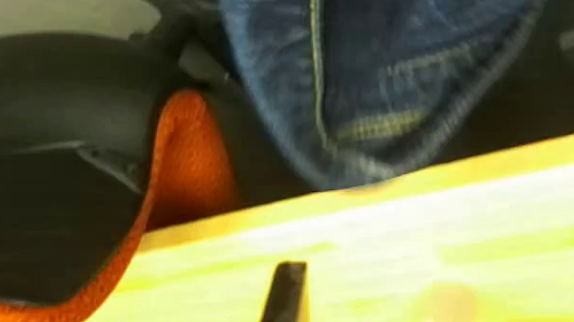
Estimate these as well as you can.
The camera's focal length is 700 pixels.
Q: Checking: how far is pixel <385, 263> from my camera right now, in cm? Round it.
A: Looks like 86 cm.
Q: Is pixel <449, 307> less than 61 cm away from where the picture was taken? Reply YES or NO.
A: NO.
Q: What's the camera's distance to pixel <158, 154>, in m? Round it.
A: Roughly 1.04 m.
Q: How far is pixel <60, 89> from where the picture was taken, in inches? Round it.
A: About 42 in.
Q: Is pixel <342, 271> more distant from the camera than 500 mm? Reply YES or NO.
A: YES.
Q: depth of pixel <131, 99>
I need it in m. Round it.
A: I'd estimate 1.06 m.
